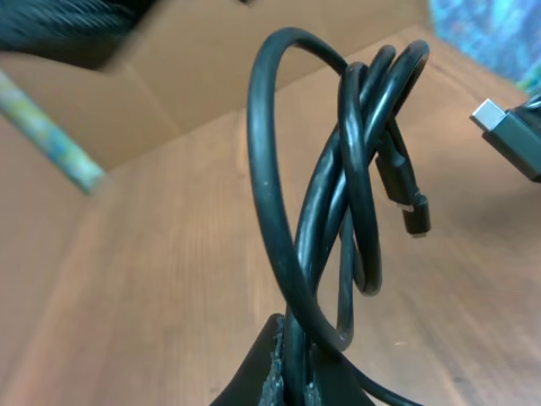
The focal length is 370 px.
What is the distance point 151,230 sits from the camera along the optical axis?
2.097 ft

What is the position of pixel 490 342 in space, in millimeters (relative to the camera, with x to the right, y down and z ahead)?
(185, 117, 292)

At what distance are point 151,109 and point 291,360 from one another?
824 mm

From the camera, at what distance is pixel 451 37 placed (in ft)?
2.516

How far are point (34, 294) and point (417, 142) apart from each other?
65.1 cm

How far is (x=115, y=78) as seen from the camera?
0.766 metres

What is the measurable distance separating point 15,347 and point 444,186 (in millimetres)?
642

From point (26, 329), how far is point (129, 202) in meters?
0.266

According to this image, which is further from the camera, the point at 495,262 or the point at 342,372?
the point at 495,262

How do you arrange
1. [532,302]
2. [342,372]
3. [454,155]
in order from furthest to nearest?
[454,155], [532,302], [342,372]

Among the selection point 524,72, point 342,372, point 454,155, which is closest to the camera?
point 342,372

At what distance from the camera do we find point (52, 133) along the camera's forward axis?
83.0cm

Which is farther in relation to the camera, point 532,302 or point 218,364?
point 218,364

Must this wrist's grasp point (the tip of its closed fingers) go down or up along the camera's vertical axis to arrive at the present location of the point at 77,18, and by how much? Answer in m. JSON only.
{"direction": "up", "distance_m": 0.090}

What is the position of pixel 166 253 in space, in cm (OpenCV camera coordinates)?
(-15.9, 7.7, 57.8)

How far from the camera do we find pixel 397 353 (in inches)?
12.63

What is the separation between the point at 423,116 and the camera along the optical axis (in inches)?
20.83

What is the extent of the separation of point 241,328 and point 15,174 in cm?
55.2

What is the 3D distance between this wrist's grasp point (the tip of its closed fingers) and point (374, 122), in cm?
5.6

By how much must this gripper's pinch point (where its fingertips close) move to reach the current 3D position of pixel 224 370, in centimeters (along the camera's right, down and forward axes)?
(-5.4, 14.3, 29.5)

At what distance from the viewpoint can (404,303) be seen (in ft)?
1.147

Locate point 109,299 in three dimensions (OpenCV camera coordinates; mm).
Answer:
(-235, 142, 559)

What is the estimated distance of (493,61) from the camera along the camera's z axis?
2.644 feet

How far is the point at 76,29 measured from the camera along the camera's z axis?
0.391 ft

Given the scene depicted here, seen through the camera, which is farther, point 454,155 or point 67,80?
point 67,80

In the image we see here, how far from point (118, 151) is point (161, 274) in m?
0.443

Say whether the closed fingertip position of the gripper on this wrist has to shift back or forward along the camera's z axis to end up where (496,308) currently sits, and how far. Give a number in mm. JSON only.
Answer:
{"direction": "forward", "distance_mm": 212}
